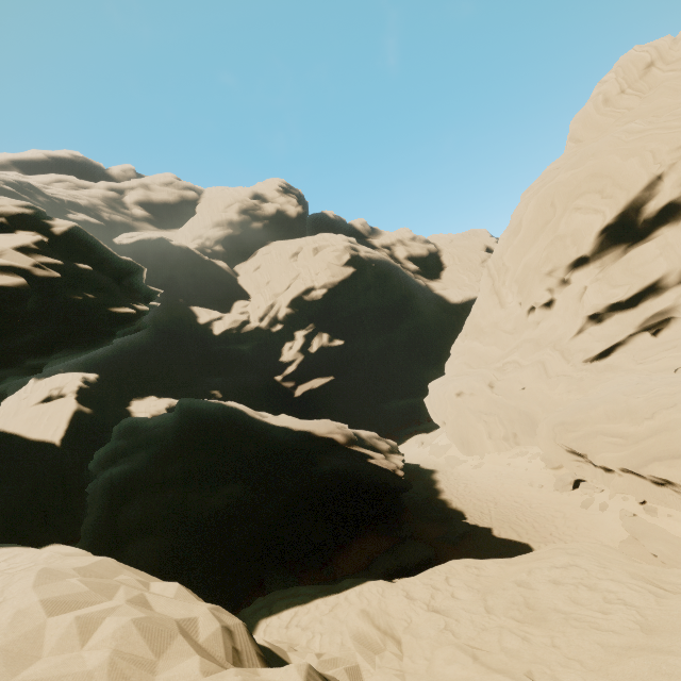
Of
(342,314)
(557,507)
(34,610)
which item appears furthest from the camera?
(342,314)

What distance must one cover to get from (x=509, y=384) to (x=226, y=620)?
28816 millimetres

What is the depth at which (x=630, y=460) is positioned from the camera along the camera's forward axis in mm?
15391

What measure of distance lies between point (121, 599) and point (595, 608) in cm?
620

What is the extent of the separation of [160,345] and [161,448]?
3496 cm

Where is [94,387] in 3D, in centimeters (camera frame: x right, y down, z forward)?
(-2806, 539, 3878)

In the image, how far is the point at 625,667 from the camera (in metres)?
3.55

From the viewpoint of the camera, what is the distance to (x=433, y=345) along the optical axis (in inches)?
2768

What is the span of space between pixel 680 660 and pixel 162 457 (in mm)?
21232

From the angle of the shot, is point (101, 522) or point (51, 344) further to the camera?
point (101, 522)

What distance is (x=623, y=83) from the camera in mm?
31859

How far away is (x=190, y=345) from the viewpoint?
177ft

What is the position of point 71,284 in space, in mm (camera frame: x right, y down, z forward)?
(-9444, -1964, 11969)

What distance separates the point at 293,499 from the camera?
1725 centimetres

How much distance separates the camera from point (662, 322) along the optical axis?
22156 millimetres

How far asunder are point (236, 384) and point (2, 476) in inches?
991

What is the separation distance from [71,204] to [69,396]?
47241 millimetres

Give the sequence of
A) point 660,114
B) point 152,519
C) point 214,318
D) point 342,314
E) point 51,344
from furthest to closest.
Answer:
point 342,314 > point 214,318 > point 660,114 > point 152,519 > point 51,344

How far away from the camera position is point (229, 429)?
67.6 feet

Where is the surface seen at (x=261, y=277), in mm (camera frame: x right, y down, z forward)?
(-14849, -11859, 63781)

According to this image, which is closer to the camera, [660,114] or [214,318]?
[660,114]

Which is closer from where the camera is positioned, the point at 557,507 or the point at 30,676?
the point at 30,676

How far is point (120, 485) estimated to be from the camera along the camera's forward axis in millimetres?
18078
